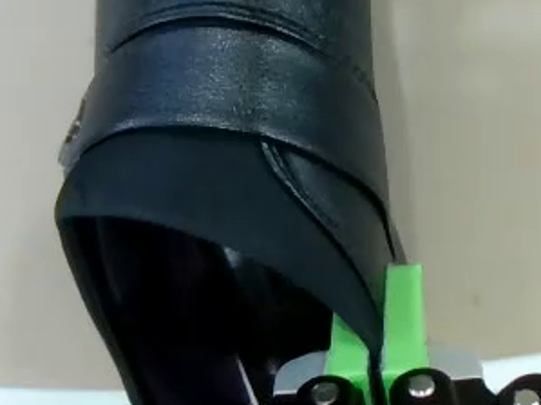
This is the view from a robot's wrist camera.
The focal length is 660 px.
Guess how far the spot at (292, 226) is from the lens.
About 12.0 centimeters.
Now find how far the spot at (342, 284) is from the spot at (292, 226).
About 1.5 centimeters.
distance from camera to the spot at (277, 6)?
About 12.9 centimeters.
Estimate depth: the spot at (263, 62).
About 12.5 centimeters.
How far from the camera would you say the spot at (342, 284) is?
About 12.3 centimeters.
